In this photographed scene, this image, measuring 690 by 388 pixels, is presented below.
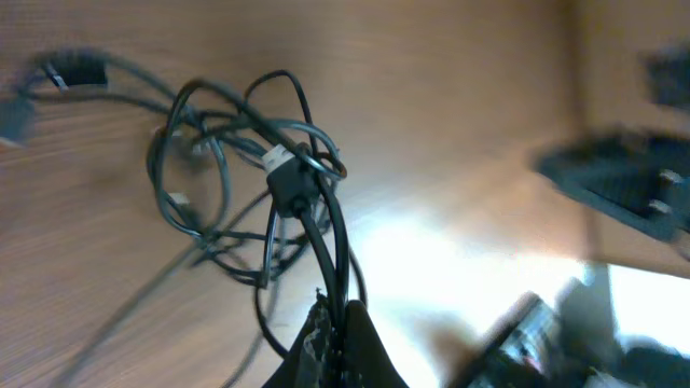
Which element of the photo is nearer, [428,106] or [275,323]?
[275,323]

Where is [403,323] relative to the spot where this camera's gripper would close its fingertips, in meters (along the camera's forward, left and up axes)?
(0.375, -0.079, -0.141)

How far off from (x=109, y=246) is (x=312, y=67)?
0.246 m

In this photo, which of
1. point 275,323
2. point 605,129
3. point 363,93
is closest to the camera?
point 275,323

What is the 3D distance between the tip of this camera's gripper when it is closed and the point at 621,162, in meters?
0.244

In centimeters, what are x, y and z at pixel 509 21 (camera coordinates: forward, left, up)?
(58.3, -27.4, 29.1)

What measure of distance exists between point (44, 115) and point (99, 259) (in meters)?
0.109

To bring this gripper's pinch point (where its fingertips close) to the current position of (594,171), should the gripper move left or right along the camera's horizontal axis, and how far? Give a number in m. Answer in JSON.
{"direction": "right", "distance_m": 0.178}

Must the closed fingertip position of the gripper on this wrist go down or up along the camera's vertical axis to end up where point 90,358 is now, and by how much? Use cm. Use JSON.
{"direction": "down", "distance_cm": 9.1}

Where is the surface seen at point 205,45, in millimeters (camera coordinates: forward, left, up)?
(300, 121, 128)

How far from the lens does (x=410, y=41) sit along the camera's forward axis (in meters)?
0.446

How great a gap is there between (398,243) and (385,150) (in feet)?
0.396

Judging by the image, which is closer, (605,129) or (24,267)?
(24,267)

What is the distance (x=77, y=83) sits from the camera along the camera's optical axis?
0.820ft

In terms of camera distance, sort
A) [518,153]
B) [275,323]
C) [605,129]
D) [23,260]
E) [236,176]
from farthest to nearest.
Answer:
[605,129] → [518,153] → [275,323] → [236,176] → [23,260]

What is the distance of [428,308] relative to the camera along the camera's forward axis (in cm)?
50.0

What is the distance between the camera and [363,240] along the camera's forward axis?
42.0 centimetres

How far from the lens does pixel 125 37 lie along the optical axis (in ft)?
0.872

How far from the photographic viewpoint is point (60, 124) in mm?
246

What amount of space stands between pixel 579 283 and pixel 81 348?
0.948m

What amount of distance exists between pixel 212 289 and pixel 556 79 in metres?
0.735

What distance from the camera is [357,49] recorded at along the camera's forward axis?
1.305 feet

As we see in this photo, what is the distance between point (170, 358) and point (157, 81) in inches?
9.17

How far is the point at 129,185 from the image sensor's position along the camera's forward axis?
10.75 inches

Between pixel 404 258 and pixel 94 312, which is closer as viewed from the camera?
pixel 94 312

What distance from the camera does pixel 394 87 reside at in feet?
1.424

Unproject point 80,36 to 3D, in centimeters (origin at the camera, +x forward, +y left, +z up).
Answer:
(25.0, 19.2, 11.4)
